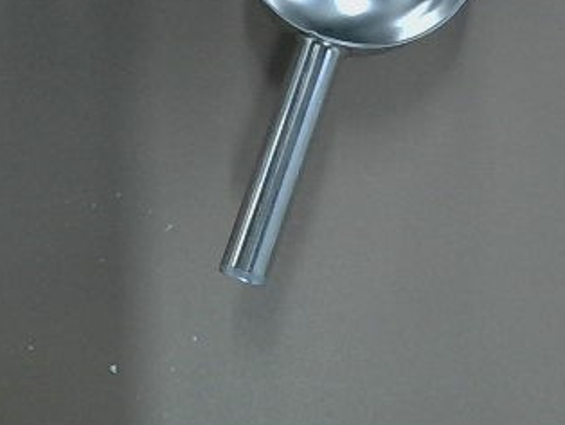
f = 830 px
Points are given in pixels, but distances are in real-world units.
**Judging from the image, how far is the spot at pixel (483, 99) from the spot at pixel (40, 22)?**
~19.3 centimeters

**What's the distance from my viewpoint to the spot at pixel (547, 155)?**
~36.0 centimeters

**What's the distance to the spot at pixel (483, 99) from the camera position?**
~35.7 centimeters

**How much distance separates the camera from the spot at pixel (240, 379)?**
~37.0 centimeters

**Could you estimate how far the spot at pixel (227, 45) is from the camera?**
~35.4 centimeters

